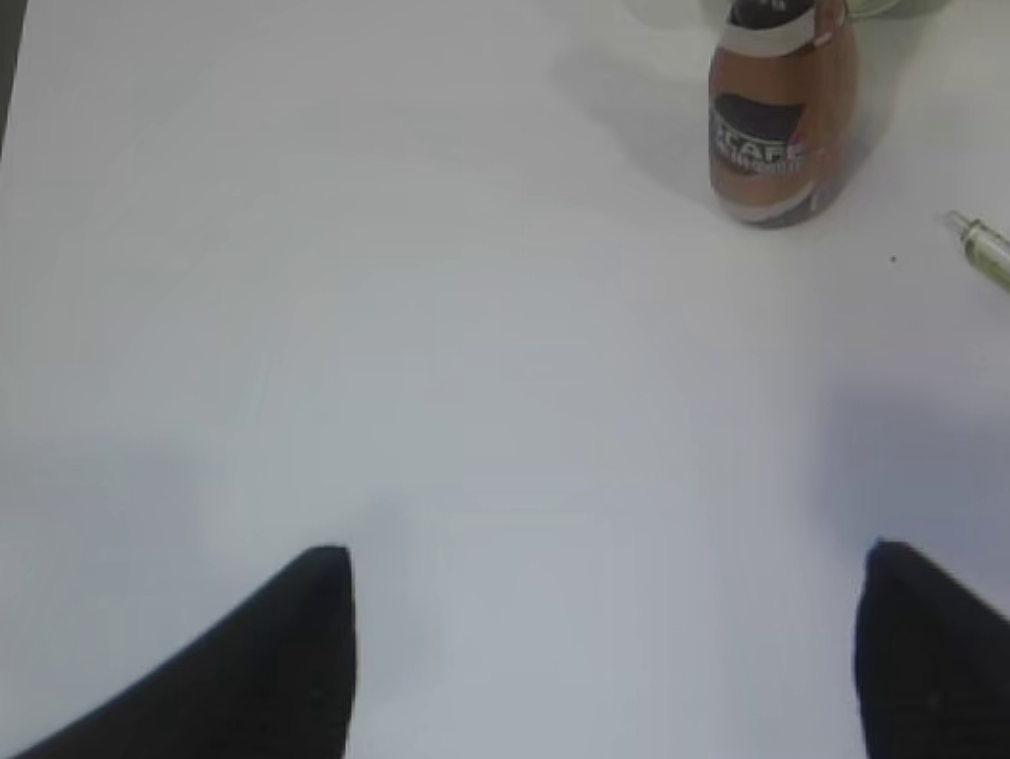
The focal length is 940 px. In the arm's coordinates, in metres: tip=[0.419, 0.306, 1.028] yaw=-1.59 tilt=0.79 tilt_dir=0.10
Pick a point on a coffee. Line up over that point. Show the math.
Coffee: pixel (782, 95)
Where the gripper would land: (669, 722)
Error right in the picture ≈ 0.049 m
Error up in the picture ≈ 0.212 m
Picture right, in the arm's axes = (cos(yaw), sin(yaw)) = (cos(-1.59), sin(-1.59)) = (-0.019, -1.000)
Picture up, in the arm's axes = (-sin(yaw), cos(yaw)) = (1.000, -0.019)
Move = error right * picture right + error up * picture up = 0.049 * (-0.019, -1.000) + 0.212 * (1.000, -0.019) = (0.211, -0.053) m
Goal = tip + move = (0.419, 0.306) + (0.211, -0.053) = (0.630, 0.253) m
Length of the move = sqrt(0.211^2 + (-0.053)^2) = 0.218 m
Already lined up (within 0.02 m)? 0.218 >= 0.02, so no
